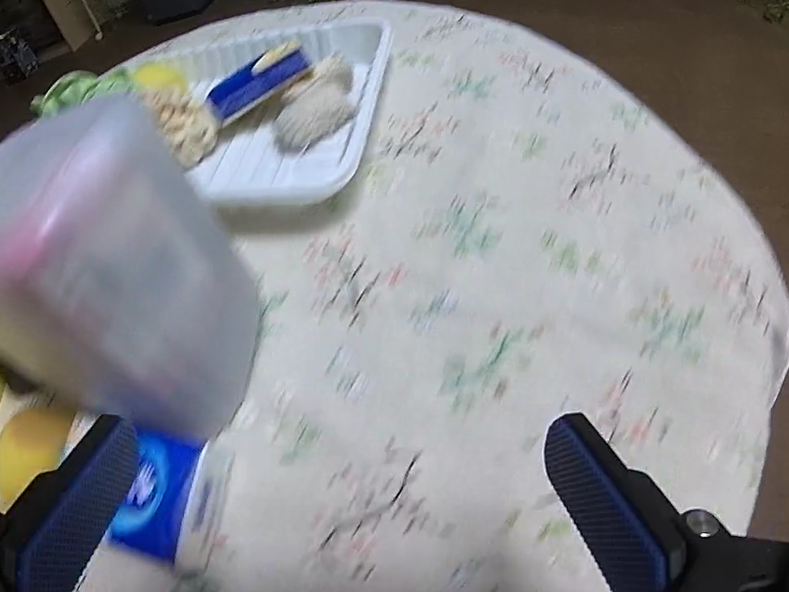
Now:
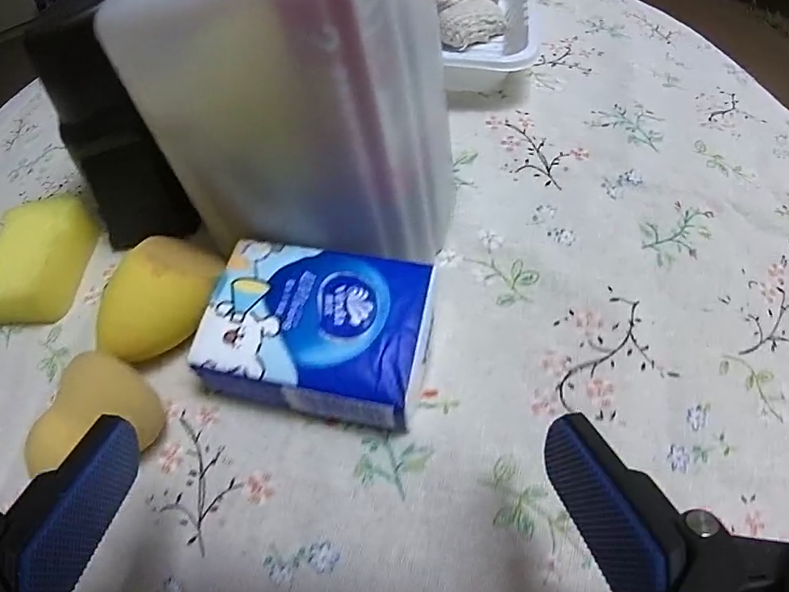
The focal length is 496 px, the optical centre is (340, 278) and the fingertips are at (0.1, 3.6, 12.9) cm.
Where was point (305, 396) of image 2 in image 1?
[121, 547]
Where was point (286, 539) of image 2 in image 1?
out of view
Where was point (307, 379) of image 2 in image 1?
[118, 537]
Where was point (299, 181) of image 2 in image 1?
[87, 389]
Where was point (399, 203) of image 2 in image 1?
[166, 400]
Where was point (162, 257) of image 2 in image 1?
[23, 432]
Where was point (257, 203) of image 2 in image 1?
[78, 392]
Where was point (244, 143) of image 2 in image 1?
[41, 365]
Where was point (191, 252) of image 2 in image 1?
[50, 420]
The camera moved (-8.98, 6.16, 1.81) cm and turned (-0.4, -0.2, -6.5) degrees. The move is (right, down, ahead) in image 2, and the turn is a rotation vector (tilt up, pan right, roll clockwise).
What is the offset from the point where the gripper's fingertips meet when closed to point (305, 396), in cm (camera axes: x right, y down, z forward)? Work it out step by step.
Same point in image 1: (121, 547)
Lens distortion: too large to triangulate
Estimated depth ≈ 14.8 cm
Right of the camera = (x − centre x) × depth / focal length = (305 − 340) × 14.8 / 496 = -1.0 cm
Down from the camera = (y − centre y) × depth / focal length = (396 − 278) × 14.8 / 496 = 3.5 cm
From the fingertips = (right, down, depth) − fingertips = (-1.0, 3.5, 14.8) − (0.1, 3.6, 12.9) = (-1.1, -0.1, 1.9) cm
Would closing now pinch that exact spot? no
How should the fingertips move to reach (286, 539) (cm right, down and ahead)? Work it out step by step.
Same point in image 1: out of view, so can't triangulate
Estimated depth ≈ 13.7 cm
Right of the camera ≈ -1.7 cm
Down from the camera ≈ 8.1 cm
From the fingertips = (right, down, depth) − fingertips = (-1.7, 8.1, 13.7) − (0.1, 3.6, 12.9) = (-1.8, 4.5, 0.8) cm
Would closing now pinch that exact spot? no
